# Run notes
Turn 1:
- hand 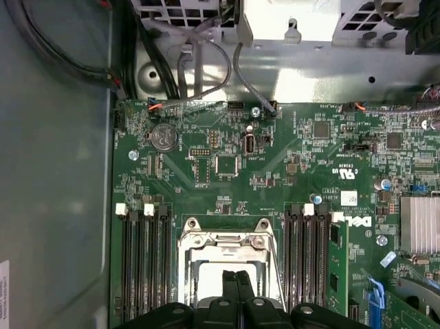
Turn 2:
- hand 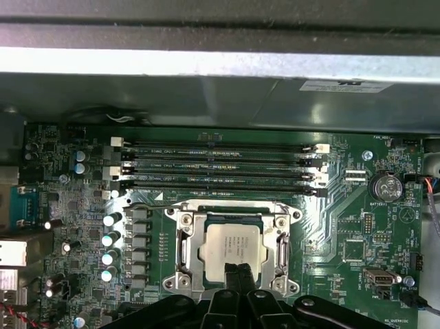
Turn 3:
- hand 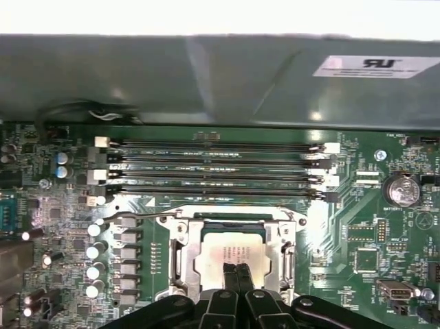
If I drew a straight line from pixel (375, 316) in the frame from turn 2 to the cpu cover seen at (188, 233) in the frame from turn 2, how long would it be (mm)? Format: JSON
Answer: {"answer_mm": 156}
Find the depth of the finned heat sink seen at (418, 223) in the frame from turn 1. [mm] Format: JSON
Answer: {"answer_mm": 201}
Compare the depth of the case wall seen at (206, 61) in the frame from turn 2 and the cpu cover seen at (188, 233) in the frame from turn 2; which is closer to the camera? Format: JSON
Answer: {"answer": "case wall"}
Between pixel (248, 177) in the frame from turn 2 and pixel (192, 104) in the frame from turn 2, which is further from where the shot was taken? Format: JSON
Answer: {"answer": "pixel (248, 177) in the frame from turn 2"}
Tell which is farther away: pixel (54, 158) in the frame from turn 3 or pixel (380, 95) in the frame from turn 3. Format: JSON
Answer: {"answer": "pixel (54, 158) in the frame from turn 3"}
